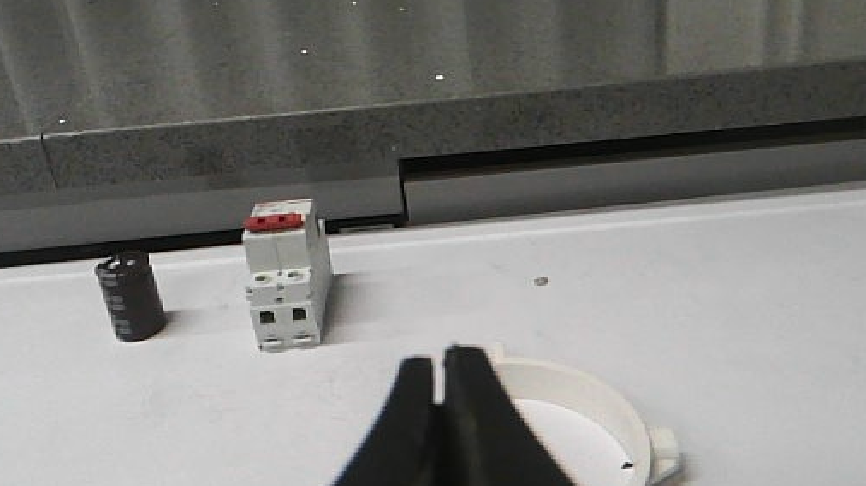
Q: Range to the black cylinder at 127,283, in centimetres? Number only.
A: 48.6
